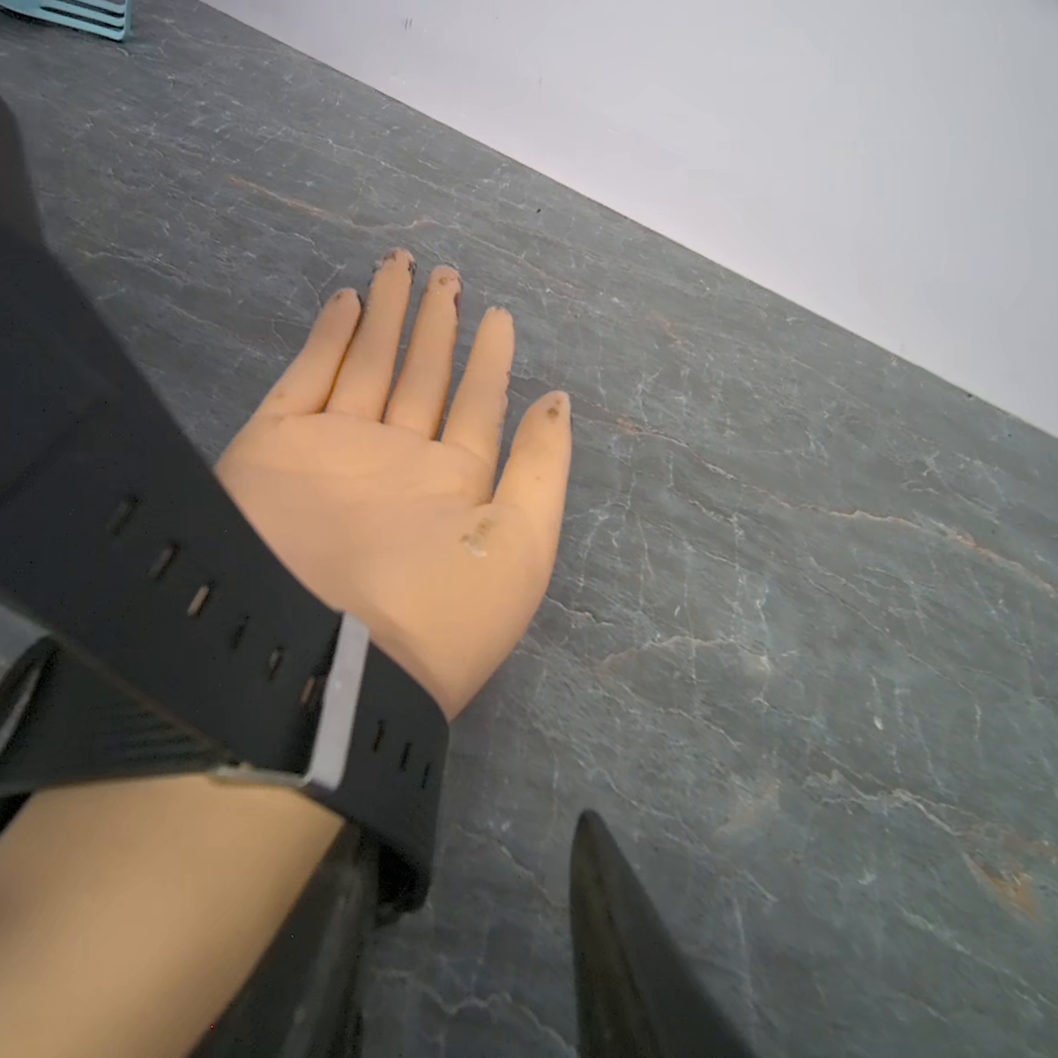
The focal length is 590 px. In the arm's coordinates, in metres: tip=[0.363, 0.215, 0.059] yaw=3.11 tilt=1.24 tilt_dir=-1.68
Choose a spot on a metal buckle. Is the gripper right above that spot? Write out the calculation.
Metal buckle: pixel (330, 755)
Where the gripper would land: (425, 920)
Error right in the picture ≈ -0.024 m
Error up in the picture ≈ 0.007 m
Picture right, in the arm's axes = (cos(yaw), sin(yaw)) = (cos(3.11), sin(3.11)) = (-1.000, 0.032)
Picture up, in the arm's axes = (-sin(yaw), cos(yaw)) = (-0.032, -1.000)
Move = error right · picture right + error up · picture up = -0.024 · (-1.000, 0.032) + 0.007 · (-0.032, -1.000) = (0.024, -0.008) m
Goal = tip + move = (0.363, 0.215) + (0.024, -0.008) = (0.387, 0.207) m
Length of the move = √(0.024² + (-0.008)²) = 0.025 m
Lined up (within 0.02 m)? 0.025 ≥ 0.02, so no
